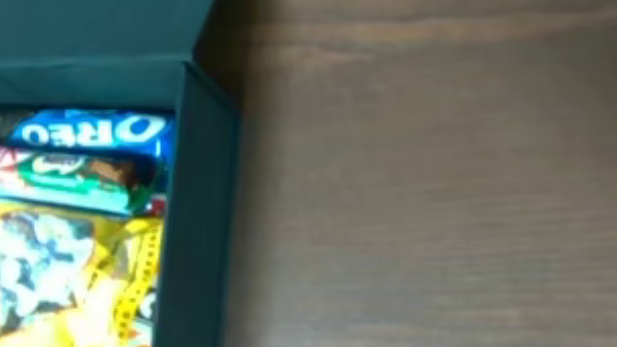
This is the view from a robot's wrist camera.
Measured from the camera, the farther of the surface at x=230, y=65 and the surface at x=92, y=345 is the surface at x=230, y=65.
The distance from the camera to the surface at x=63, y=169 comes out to 35 cm.
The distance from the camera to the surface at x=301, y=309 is 36 cm.
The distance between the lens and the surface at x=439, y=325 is 34 cm.
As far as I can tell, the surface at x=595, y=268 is 33 cm from the camera.
